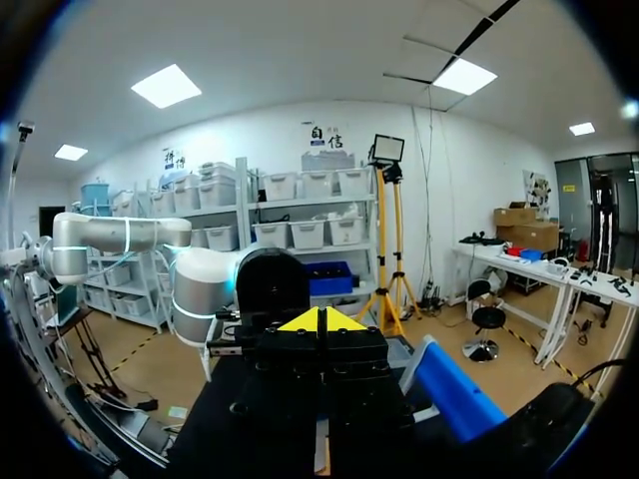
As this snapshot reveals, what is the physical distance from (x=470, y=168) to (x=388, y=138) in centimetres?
181.3

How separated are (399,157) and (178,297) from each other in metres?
1.762

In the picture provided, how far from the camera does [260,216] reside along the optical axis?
2.130 meters

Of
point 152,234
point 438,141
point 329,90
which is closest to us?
point 152,234

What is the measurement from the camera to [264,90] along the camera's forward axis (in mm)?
1840

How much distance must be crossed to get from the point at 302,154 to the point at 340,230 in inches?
42.06

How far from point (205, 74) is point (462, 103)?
305.9 centimetres

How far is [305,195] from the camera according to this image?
71.35 inches

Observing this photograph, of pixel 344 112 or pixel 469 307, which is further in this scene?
pixel 344 112

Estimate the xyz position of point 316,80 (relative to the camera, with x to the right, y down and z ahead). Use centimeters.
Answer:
(-8.1, -158.0, 176.4)

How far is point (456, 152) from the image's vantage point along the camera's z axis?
91.73 inches

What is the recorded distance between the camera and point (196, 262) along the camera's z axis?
0.297 meters

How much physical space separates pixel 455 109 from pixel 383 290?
2.666 meters

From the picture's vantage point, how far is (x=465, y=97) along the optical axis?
5.916 feet

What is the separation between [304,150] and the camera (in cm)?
224.1

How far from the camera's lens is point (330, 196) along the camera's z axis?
1.794m

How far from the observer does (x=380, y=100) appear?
7.184ft

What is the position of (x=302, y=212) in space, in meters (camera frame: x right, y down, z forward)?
(-0.230, -0.222, 2.208)

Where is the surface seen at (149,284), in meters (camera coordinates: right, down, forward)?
(-2.275, 0.675, 1.982)

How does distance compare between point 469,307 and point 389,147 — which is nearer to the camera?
point 389,147

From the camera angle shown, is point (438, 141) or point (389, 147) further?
point (438, 141)

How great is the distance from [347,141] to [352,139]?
6.6 cm

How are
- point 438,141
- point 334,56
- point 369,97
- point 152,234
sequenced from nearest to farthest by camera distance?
point 152,234, point 334,56, point 369,97, point 438,141
